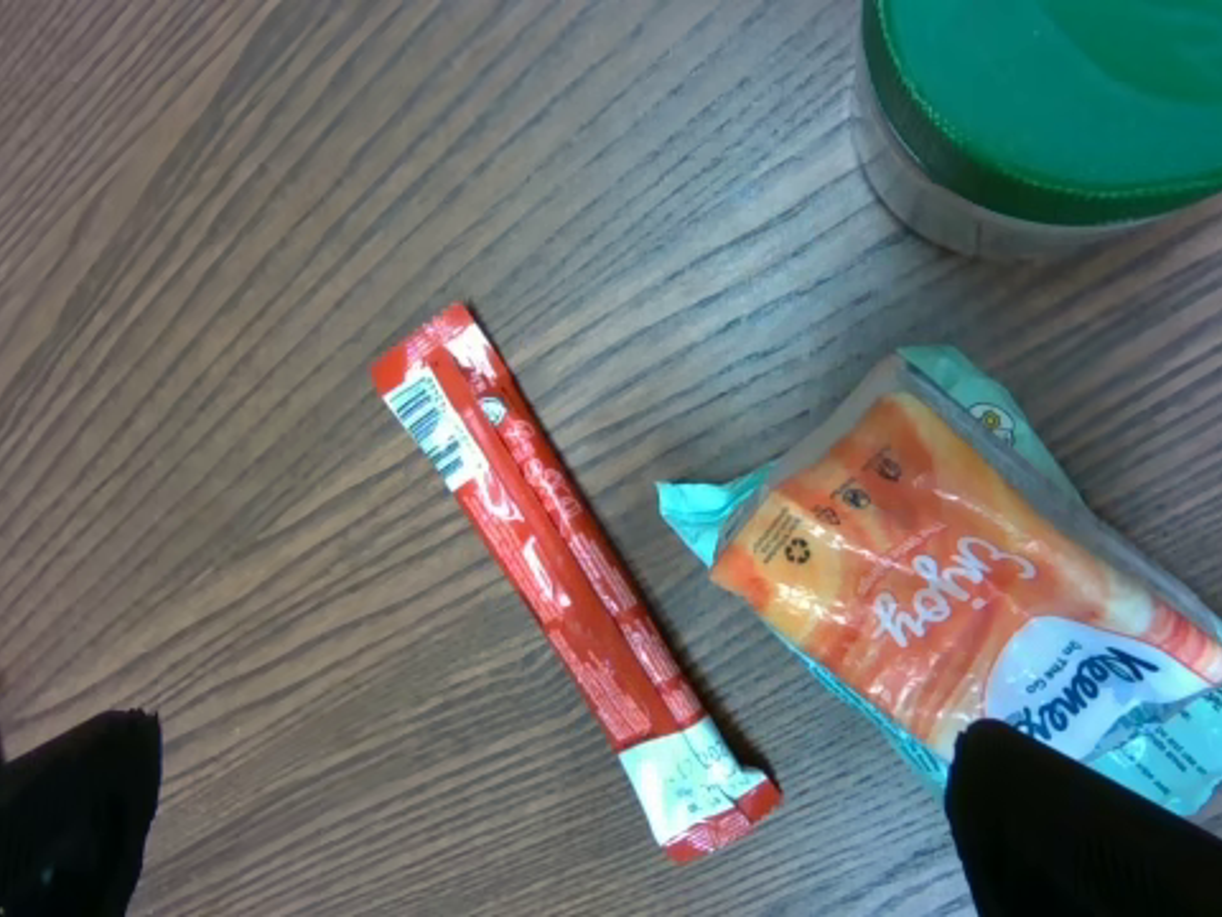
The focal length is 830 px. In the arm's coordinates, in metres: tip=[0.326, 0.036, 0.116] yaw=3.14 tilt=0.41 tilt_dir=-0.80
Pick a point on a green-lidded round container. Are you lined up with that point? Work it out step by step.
Green-lidded round container: at (1065, 115)
Going straight down, the gripper lands at: (689, 543)
Gap right in the image ≈ 0.056 m
Gap up in the image ≈ 0.076 m
Image right, in the arm's axes = (cos(yaw), sin(yaw)) = (cos(3.14), sin(3.14)) = (-1.000, 0.002)
Image up, in the arm's axes = (-sin(yaw), cos(yaw)) = (-0.002, -1.000)
Move = gap right × image right + gap up × image up = 0.056 × (-1.000, 0.002) + 0.076 × (-0.002, -1.000) = (-0.056, -0.076) m
Target = tip + move = (0.326, 0.036) + (-0.056, -0.076) = (0.270, -0.040) m
Distance to move = √((-0.056)² + (-0.076)²) = 0.094 m
Lined up (within 0.02 m)? 0.094 ≥ 0.02, so no
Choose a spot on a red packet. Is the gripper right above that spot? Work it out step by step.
Red packet: at (444, 380)
Going straight down, the gripper lands at: (689, 543)
Gap right in the image ≈ -0.067 m
Gap up in the image ≈ 0.037 m
Image right, in the arm's axes = (cos(yaw), sin(yaw)) = (cos(3.14), sin(3.14)) = (-1.000, 0.002)
Image up, in the arm's axes = (-sin(yaw), cos(yaw)) = (-0.002, -1.000)
Move = gap right × image right + gap up × image up = -0.067 × (-1.000, 0.002) + 0.037 × (-0.002, -1.000) = (0.067, -0.037) m
Target = tip + move = (0.326, 0.036) + (0.067, -0.037) = (0.393, -0.001) m
Distance to move = √(0.067² + (-0.037)²) = 0.077 m
Lined up (within 0.02 m)? 0.077 ≥ 0.02, so no
